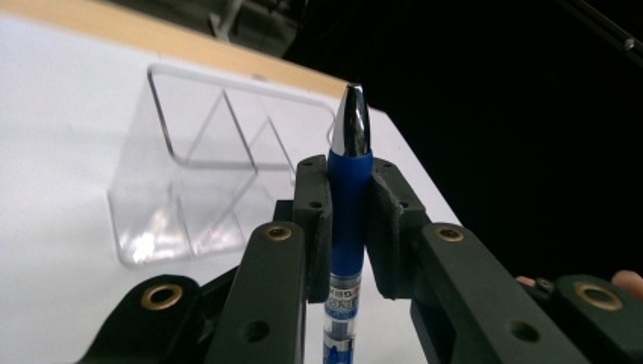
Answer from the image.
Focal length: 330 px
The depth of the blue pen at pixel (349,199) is 95 mm.
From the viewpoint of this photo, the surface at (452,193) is 1117 mm away.
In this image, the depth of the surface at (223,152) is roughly 214 mm.
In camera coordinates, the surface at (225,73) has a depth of 375 mm.
